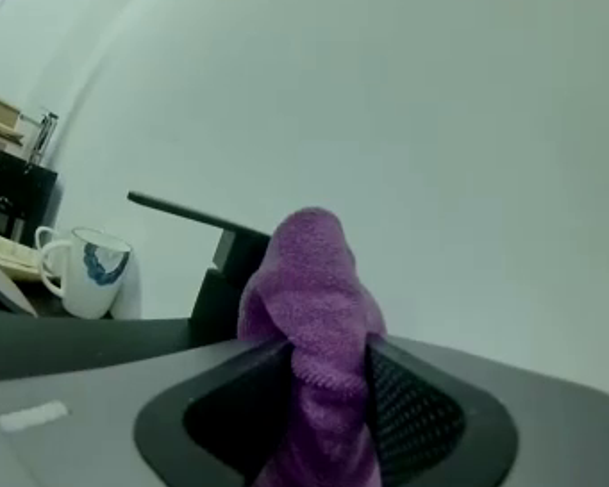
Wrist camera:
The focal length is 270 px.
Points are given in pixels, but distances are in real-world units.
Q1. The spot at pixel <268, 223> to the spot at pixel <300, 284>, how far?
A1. About 127 millimeters

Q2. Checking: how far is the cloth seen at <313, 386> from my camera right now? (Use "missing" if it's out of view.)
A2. About 95 millimeters

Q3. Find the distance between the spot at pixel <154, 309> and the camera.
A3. About 281 millimeters

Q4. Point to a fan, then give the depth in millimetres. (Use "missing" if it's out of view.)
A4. missing

